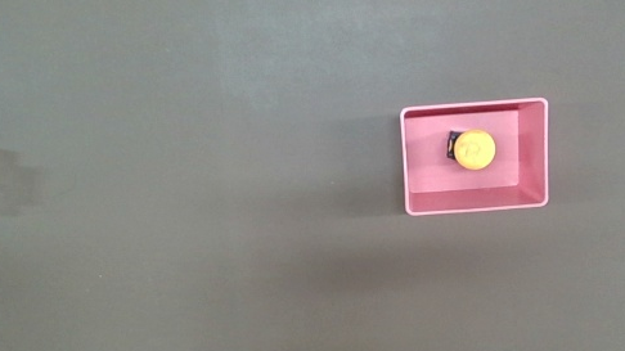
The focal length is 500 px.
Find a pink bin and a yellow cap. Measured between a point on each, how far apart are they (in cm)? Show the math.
Pink bin: at (439, 185), depth: about 56.9 cm
Yellow cap: at (473, 144), depth: about 47.9 cm
Offset across the image: about 4.2 cm
Depth offset = 56.9 - 47.9 = 9.0 cm
Total distance = sqrt(offset across the image^2 + depth offset^2) = sqrt(4.2^2 + 9.0^2) = 9.9 cm
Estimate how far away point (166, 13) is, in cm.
53.8
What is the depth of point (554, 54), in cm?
54.0
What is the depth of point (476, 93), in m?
0.55
